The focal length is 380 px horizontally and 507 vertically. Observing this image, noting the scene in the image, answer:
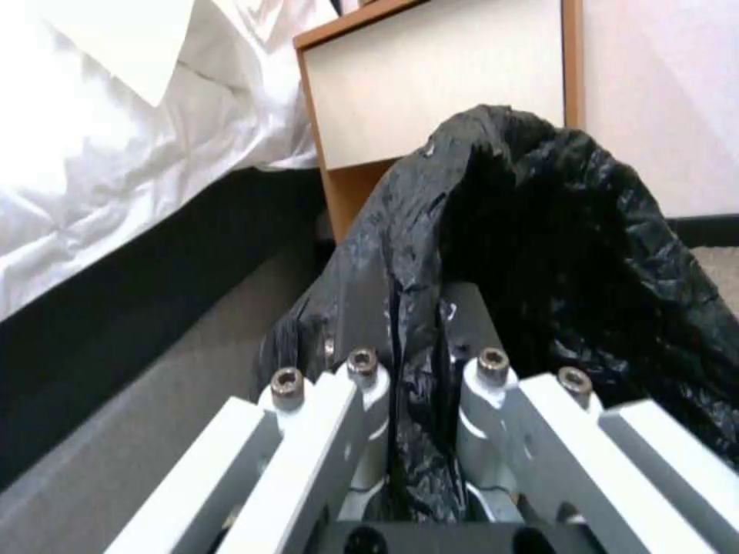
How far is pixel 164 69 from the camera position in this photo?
0.374 meters

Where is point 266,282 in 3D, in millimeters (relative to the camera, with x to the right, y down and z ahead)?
(-207, 8, 775)

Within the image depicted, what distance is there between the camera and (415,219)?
118 mm

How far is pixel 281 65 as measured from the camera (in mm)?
684

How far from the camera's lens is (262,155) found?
636 millimetres

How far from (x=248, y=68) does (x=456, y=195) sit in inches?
17.35

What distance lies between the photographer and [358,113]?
1.979 feet

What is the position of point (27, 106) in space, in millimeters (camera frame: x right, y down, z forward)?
(-312, -118, 344)

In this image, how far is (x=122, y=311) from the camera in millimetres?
454

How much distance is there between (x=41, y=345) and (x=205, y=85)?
11.18 inches

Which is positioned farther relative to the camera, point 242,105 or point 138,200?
point 242,105

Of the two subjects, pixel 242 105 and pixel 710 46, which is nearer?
pixel 242 105

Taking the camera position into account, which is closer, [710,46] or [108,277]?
[108,277]

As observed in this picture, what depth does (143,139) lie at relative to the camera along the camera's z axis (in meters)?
0.422

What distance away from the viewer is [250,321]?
71.4 centimetres

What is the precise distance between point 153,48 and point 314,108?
0.976 ft

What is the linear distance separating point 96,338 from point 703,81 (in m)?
0.972

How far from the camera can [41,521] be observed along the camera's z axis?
15.09 inches

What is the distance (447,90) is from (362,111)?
0.140 metres

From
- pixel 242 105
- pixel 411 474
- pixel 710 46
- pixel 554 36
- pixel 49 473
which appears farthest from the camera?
pixel 710 46

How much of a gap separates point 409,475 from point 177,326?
51.7 centimetres

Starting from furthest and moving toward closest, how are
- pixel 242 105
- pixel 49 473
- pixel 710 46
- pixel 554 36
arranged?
pixel 710 46 > pixel 242 105 > pixel 554 36 > pixel 49 473

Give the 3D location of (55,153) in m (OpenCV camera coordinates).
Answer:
(-0.300, -0.089, 0.360)
